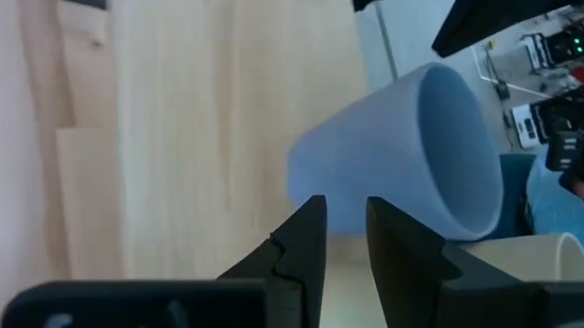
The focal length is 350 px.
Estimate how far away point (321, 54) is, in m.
0.266
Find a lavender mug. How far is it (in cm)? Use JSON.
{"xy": [399, 158], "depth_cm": 14.9}
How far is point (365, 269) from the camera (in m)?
0.237
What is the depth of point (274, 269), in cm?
6.1
